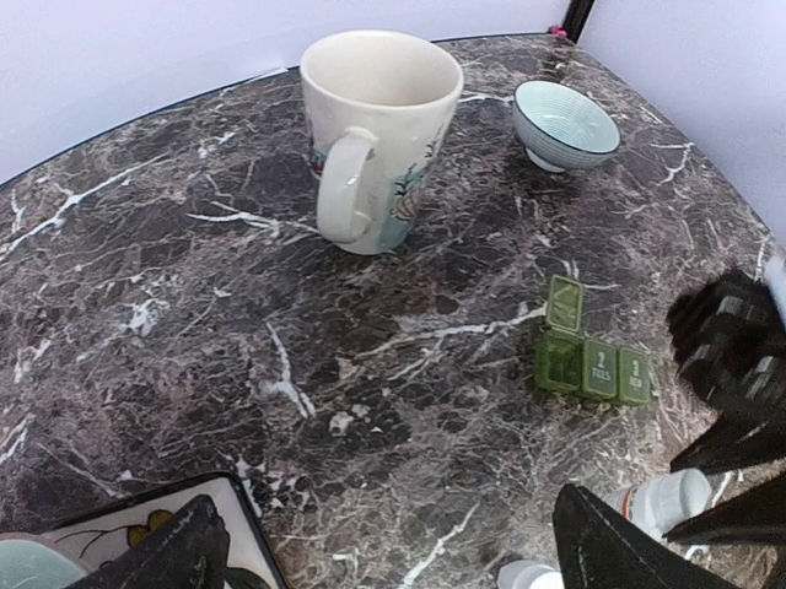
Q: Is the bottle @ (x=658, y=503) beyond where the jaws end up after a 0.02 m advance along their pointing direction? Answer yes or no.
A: Yes.
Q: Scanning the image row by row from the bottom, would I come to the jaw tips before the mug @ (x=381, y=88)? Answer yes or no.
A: Yes.
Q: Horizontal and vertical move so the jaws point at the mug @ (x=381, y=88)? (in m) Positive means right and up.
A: (-0.005, 0.108)
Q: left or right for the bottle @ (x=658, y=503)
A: right
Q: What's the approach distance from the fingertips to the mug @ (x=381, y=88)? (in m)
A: 0.230
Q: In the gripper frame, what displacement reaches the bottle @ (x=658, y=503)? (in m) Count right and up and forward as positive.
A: (0.120, -0.056, 0.032)
